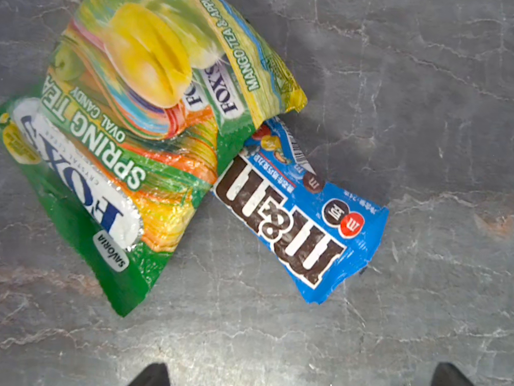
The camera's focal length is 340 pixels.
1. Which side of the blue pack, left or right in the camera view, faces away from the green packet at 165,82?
right
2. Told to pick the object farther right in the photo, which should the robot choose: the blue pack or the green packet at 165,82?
the blue pack
